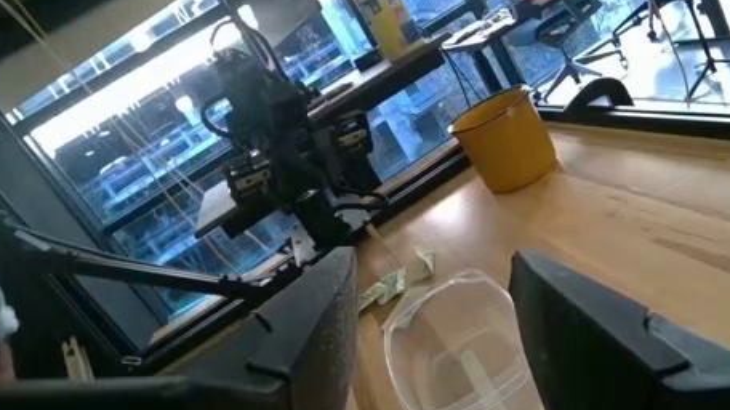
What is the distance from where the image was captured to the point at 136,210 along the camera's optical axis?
329.6 cm

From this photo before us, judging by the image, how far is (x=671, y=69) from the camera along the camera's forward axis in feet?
8.724

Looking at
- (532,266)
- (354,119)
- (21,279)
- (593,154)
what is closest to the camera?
(532,266)

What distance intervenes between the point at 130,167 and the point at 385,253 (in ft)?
9.732

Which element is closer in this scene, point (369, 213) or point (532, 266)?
point (532, 266)

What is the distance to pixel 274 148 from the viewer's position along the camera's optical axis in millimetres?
621

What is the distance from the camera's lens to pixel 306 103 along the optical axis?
2.110 ft

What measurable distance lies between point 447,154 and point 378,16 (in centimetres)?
50.2

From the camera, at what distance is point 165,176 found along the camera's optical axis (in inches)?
129.16

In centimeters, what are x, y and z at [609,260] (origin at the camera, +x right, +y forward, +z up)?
(19.6, 41.0, -4.4)

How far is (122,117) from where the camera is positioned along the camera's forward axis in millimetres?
3178

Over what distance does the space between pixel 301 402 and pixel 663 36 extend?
11.771 ft

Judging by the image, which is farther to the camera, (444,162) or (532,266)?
(444,162)

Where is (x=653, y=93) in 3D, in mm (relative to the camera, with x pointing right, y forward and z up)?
(1468, 2534, 563)

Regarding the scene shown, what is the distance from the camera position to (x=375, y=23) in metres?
1.178

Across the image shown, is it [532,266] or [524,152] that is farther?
[524,152]

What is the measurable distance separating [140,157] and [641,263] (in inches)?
128.83

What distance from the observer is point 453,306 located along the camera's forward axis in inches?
18.46

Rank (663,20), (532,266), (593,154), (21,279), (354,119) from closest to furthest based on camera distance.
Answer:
(532,266) < (593,154) < (354,119) < (21,279) < (663,20)

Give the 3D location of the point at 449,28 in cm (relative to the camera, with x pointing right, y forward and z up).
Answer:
(53.6, 322.8, 112.3)

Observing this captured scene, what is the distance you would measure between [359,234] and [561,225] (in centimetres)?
33.6

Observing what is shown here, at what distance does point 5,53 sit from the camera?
2990 millimetres

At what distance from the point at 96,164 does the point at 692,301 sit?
3.405 m
